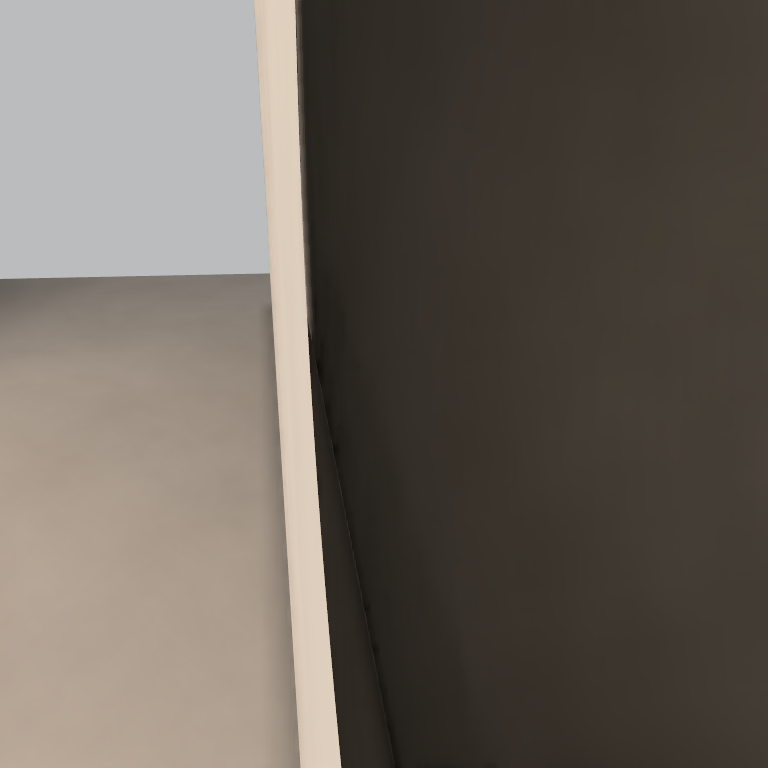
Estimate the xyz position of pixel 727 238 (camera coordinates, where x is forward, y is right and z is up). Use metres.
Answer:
(0.124, 0.077, 0.033)

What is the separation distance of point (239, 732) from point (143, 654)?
0.166 meters

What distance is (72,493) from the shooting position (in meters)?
0.933

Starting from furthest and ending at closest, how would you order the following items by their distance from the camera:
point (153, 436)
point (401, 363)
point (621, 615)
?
point (153, 436) > point (401, 363) > point (621, 615)

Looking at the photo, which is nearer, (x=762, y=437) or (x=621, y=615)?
(x=762, y=437)

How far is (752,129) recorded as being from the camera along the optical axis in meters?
0.116

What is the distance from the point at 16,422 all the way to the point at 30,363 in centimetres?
26.5

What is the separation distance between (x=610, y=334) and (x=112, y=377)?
4.274 ft

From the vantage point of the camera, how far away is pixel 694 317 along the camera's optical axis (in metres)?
0.135

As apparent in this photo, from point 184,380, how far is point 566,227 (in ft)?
3.952

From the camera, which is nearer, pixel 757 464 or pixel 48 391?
pixel 757 464

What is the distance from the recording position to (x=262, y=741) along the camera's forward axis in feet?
1.991

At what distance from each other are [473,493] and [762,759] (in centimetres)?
18.1

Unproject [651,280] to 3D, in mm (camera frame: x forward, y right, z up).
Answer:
(150, 72, 28)

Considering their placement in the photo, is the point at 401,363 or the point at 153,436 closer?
the point at 401,363

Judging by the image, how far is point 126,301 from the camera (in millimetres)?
1664

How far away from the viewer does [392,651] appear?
57.0 centimetres

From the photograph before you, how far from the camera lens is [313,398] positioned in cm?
123.1

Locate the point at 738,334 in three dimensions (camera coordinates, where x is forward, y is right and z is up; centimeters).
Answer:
(12.3, 7.9, 1.1)

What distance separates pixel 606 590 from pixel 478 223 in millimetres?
173

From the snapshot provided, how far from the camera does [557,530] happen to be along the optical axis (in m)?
0.209

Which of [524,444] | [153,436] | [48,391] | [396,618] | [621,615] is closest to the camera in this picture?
[621,615]

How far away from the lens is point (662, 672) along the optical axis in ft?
0.507
